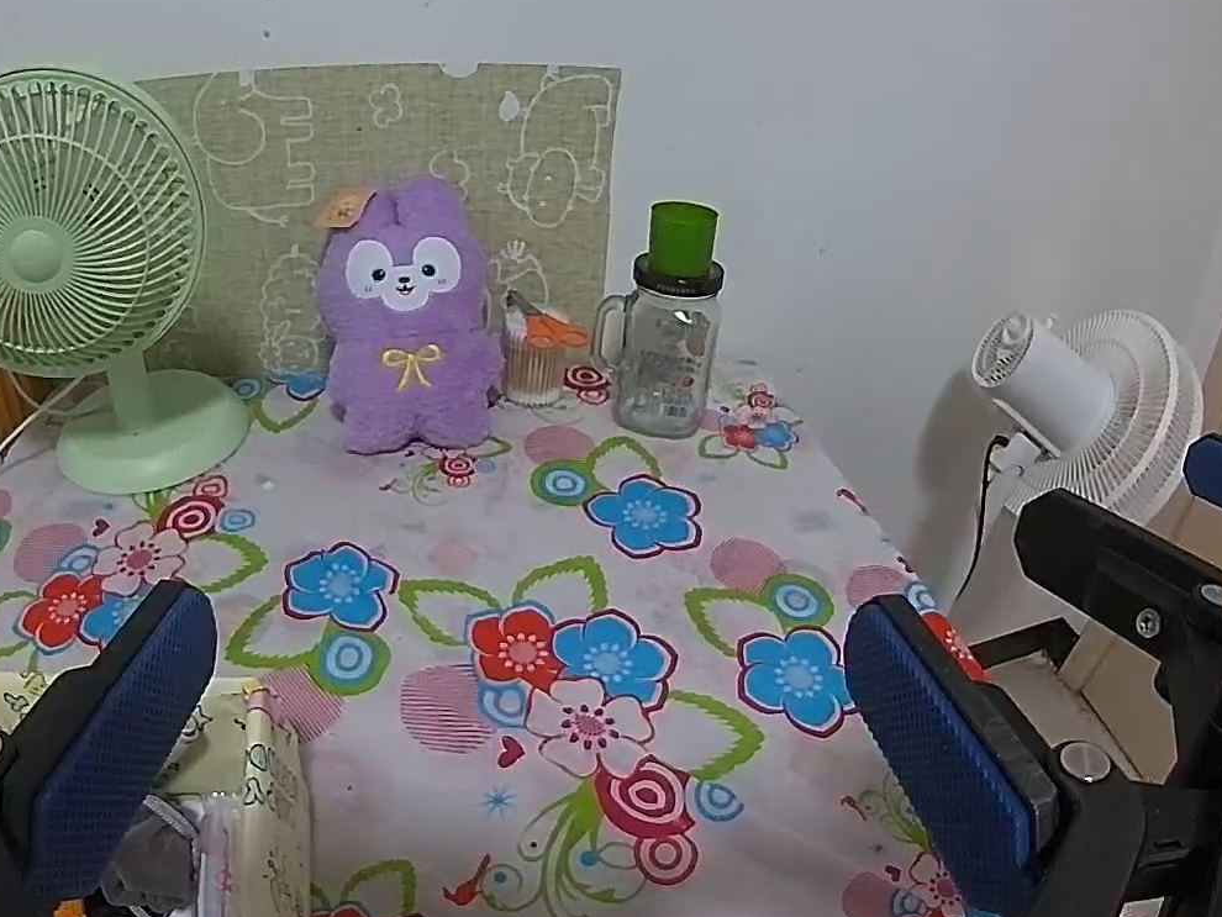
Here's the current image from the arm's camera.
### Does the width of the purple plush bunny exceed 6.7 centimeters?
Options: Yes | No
Yes

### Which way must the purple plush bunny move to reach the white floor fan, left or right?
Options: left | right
right

